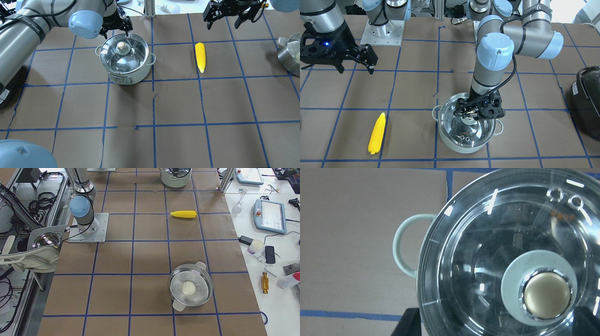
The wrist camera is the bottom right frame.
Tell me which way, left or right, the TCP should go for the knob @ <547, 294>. Right.
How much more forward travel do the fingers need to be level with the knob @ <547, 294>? 45 mm.
